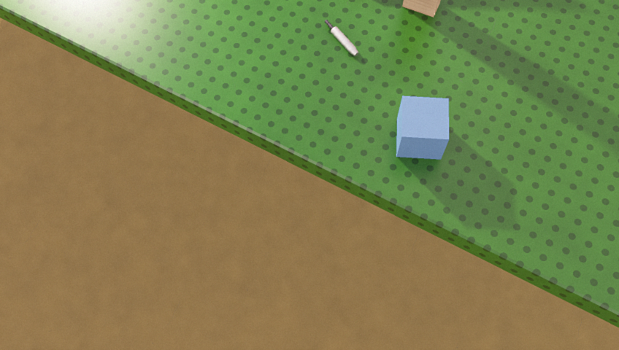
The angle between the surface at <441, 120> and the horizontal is 0°.
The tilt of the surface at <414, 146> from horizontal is 90°.
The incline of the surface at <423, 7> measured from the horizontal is 90°.
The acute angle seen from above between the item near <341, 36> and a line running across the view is 53°.
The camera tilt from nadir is 24°.
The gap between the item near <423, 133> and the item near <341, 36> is 0.079 m.
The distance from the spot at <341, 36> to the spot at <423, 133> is 0.148 m.
